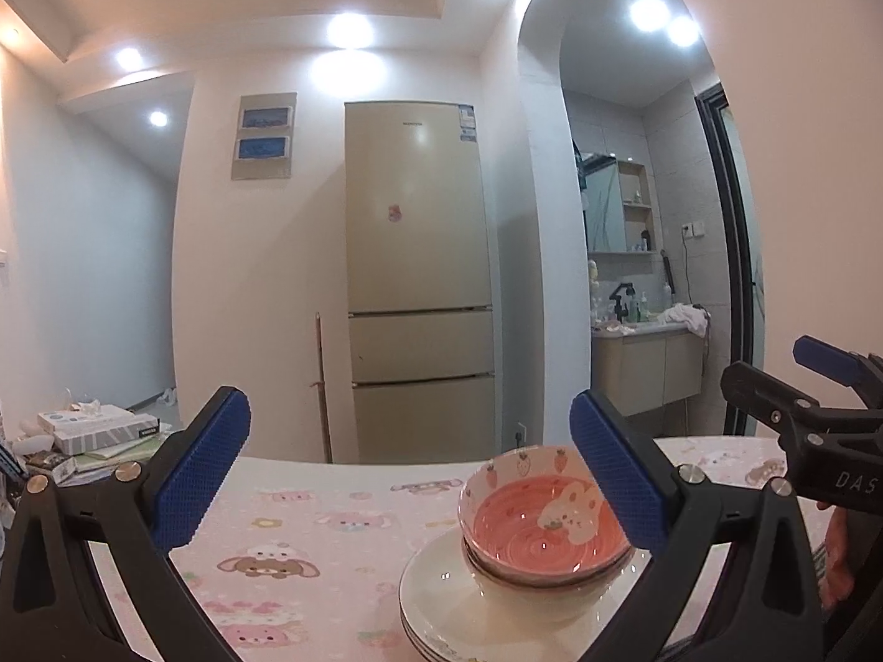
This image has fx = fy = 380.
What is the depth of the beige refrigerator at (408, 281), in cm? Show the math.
Actual span ≈ 50.5 cm
Opposite edges: (348, 284), (489, 278)
Span in pixels = √((489 − 348)² + (284 − 278)²) = 141 px
Depth = focal length × actual span ÷ span in pixels = 380 × 50.5 ÷ 141 = 136.1 cm
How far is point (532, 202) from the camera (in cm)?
154.6
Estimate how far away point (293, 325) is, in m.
1.724
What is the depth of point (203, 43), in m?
1.659
